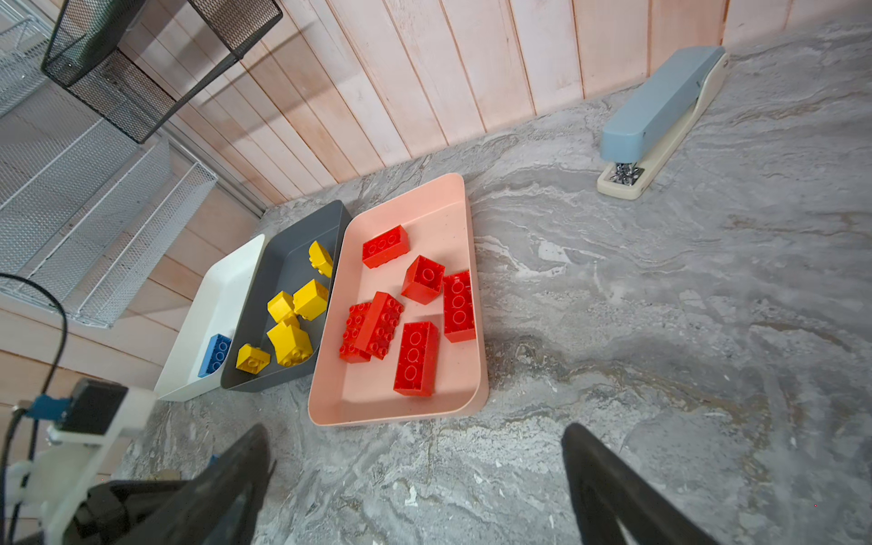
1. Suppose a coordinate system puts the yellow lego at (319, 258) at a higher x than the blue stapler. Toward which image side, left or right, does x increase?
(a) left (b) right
a
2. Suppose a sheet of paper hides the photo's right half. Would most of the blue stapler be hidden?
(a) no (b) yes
b
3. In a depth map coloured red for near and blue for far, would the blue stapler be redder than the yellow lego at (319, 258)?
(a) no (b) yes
b
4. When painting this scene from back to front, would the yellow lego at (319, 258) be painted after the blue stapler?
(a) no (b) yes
a
